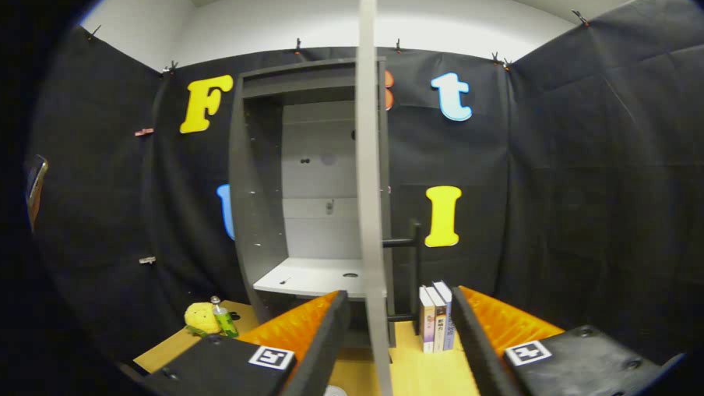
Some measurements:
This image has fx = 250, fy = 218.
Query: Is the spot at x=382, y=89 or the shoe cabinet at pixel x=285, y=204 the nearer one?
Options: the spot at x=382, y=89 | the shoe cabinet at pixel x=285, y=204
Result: the spot at x=382, y=89
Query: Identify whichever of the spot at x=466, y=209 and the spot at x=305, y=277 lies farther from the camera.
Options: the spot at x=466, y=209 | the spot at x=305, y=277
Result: the spot at x=466, y=209
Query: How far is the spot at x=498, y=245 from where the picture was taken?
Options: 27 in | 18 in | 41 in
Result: 41 in
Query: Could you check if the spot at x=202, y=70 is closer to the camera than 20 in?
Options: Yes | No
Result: No
